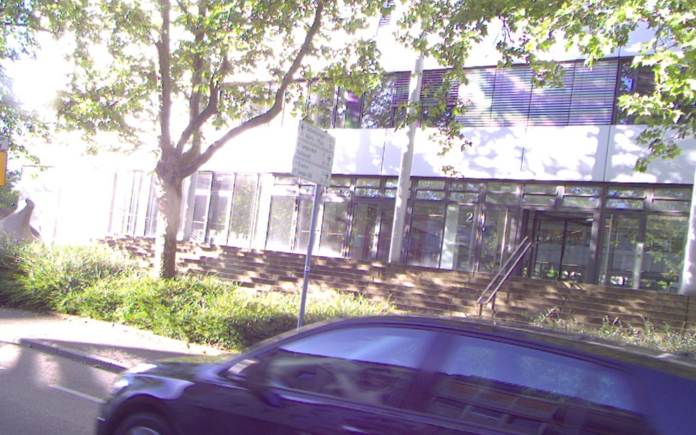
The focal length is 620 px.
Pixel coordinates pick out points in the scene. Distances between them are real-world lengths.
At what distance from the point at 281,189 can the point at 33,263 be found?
1450 centimetres

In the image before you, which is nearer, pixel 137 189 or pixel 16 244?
pixel 16 244

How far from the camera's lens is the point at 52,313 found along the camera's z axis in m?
11.8

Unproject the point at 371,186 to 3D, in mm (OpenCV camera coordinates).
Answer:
(911, -1195, 26349)

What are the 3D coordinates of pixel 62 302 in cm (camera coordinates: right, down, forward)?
(-573, 162, 1198)

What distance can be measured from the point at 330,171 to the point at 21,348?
5366mm

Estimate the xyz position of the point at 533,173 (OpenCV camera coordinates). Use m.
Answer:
(5.98, -1.32, 20.98)

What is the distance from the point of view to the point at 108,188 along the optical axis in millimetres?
30227

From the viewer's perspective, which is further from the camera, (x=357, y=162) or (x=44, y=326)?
(x=357, y=162)

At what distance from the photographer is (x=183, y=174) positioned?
11749 mm

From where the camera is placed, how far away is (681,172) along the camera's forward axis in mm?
19129

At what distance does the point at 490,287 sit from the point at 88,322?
9.90m

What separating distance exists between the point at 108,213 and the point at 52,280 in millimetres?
19176

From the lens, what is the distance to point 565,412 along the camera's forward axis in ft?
12.4

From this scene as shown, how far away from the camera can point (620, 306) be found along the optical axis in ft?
49.0

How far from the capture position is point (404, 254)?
22802mm

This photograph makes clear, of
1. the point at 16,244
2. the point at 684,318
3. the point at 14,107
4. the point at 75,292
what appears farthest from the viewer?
the point at 14,107

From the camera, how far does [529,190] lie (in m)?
25.8

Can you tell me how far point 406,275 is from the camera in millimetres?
17747

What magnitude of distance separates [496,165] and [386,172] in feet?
13.0

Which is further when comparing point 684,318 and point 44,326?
point 684,318

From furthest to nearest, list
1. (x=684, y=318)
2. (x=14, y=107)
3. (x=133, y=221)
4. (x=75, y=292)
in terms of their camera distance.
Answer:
1. (x=133, y=221)
2. (x=14, y=107)
3. (x=684, y=318)
4. (x=75, y=292)

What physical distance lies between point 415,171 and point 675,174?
803cm
